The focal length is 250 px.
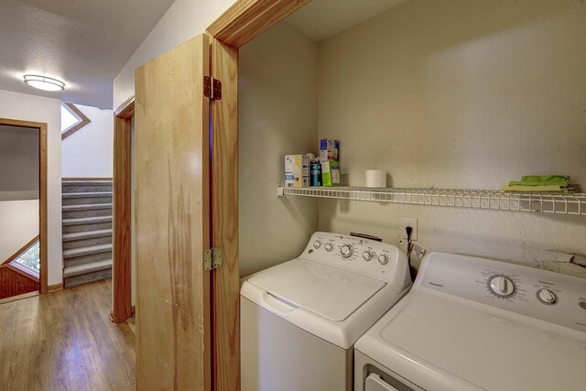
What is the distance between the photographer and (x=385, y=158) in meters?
1.48

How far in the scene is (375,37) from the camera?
4.94 ft

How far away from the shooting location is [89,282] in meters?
3.28

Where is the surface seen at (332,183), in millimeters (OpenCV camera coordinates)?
(233, -70, 1488)

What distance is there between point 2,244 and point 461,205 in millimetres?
6275

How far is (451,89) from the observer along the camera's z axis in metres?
1.24

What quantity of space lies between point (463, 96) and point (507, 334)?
100 cm

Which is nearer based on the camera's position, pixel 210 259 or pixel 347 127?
pixel 210 259

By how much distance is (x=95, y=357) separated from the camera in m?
1.93

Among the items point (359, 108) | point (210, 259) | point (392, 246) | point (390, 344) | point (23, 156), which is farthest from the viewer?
point (23, 156)

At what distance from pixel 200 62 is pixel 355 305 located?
3.67 ft

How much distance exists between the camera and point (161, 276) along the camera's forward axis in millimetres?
1226

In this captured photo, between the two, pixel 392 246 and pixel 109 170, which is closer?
pixel 392 246

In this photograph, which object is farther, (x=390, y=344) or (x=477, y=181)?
(x=477, y=181)

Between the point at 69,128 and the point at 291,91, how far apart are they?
5.14 metres

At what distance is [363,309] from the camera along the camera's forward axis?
928 mm

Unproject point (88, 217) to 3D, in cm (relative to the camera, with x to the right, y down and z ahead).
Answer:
(-303, 33, 377)

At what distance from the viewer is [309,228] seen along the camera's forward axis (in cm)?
174

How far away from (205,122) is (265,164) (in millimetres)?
477

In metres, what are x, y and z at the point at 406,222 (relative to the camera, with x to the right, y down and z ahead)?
(0.62, 0.14, 1.39)

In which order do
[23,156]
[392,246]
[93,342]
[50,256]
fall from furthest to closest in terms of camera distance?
[23,156]
[50,256]
[93,342]
[392,246]

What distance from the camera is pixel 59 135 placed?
3025 mm

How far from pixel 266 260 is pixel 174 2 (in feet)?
4.95
